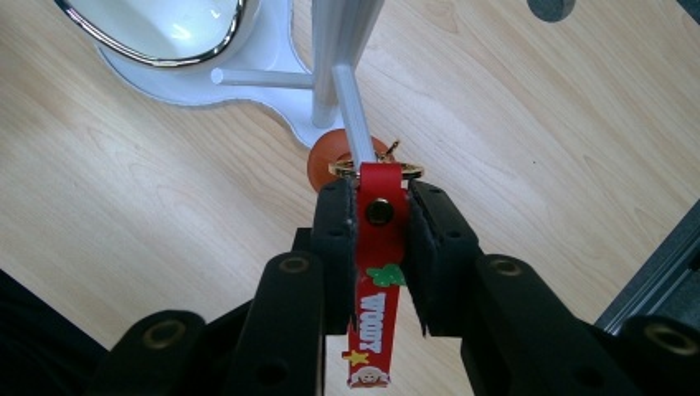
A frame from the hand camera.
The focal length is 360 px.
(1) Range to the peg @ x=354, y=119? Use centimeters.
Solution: 12.2 cm
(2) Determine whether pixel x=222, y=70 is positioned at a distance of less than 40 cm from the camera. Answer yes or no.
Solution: yes
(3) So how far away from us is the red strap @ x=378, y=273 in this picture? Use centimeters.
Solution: 9.8 cm
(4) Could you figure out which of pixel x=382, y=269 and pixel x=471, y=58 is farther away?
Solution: pixel x=471, y=58
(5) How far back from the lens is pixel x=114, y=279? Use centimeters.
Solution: 31.7 cm
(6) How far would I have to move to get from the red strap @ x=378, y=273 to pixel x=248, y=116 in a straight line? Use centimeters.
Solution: 25.8 cm
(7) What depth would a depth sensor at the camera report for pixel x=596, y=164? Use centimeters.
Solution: 35.1 cm
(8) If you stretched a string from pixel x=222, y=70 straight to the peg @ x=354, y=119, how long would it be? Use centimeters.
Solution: 7.3 cm
